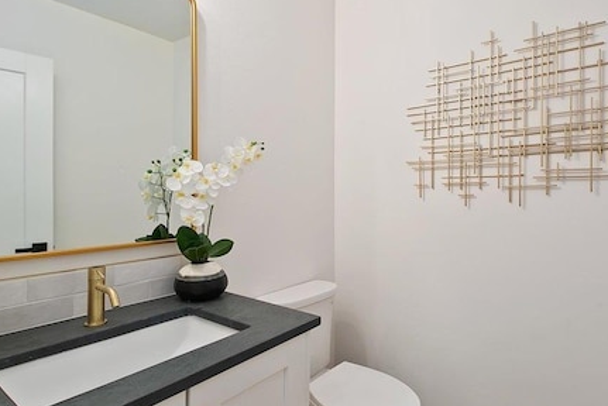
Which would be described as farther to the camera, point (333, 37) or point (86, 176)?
point (333, 37)

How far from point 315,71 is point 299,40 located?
0.17 metres

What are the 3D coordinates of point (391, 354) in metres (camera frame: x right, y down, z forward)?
(0.45, 0.77, 1.85)

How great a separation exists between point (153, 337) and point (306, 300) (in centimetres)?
64

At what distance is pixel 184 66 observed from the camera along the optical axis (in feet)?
4.69

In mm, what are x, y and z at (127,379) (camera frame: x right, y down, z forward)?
(-340, 352, 803)

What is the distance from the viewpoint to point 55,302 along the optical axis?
1.15m

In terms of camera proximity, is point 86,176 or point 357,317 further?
point 357,317

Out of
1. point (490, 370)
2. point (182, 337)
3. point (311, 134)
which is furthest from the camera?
point (311, 134)

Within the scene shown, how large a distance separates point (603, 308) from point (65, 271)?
177 centimetres

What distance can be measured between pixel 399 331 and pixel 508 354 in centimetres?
52

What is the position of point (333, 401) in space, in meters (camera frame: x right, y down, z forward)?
(0.12, 0.74, 1.41)

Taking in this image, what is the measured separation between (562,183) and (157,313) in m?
1.48

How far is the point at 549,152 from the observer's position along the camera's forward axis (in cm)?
133

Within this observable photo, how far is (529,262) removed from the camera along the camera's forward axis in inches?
55.1

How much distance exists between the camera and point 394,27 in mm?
1816

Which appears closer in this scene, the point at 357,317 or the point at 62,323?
the point at 62,323

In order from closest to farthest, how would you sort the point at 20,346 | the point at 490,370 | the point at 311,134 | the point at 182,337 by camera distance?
the point at 20,346
the point at 182,337
the point at 490,370
the point at 311,134

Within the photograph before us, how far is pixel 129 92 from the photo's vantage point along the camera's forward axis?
52.0 inches

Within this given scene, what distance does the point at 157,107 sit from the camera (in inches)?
54.1

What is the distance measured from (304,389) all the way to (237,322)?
0.28 m

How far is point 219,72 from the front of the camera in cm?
153

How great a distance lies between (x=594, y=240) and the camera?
1244 millimetres
